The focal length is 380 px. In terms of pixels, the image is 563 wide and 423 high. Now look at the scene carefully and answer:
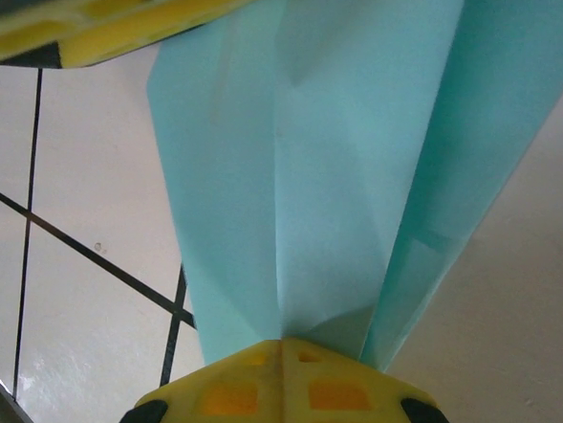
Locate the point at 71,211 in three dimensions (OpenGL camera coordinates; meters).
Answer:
(-0.084, 0.000, -0.148)

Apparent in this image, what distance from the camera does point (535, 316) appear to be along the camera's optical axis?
0.067 meters

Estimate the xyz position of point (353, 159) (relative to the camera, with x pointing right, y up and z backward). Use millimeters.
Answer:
(15, 11, -80)

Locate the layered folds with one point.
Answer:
(331, 179)

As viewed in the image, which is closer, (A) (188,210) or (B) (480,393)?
(B) (480,393)

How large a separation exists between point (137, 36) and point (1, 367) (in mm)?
201

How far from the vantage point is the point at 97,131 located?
13.5 cm

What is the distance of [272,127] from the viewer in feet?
0.306

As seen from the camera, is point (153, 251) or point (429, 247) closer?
point (429, 247)

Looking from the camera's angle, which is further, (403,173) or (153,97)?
(153,97)

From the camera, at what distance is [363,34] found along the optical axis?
0.253 feet

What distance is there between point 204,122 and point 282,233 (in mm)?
41

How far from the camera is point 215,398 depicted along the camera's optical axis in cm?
7.0

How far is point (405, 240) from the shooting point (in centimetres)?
7.7

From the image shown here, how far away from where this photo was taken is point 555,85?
6.4 cm

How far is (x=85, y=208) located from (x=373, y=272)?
0.114 metres

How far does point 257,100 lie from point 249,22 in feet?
0.065

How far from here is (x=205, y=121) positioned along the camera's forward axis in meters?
0.106
